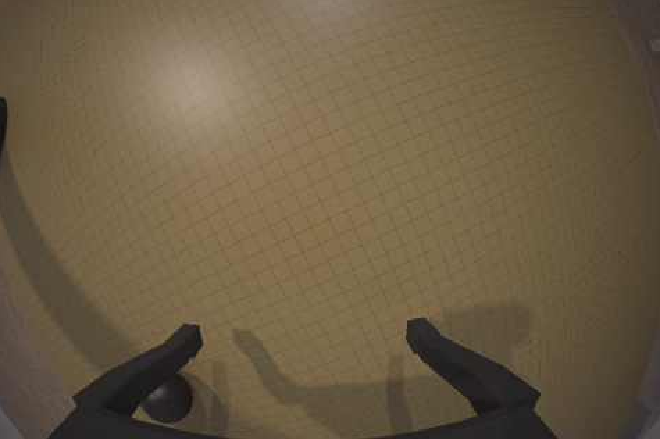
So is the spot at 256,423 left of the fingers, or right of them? Left.
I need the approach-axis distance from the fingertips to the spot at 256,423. 3.0 cm.
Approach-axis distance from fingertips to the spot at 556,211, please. 2.6 cm.
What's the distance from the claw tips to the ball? 10.7 cm.
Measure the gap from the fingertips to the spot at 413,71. 16.3 cm.
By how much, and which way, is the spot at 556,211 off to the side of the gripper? 18.5 cm to the right.
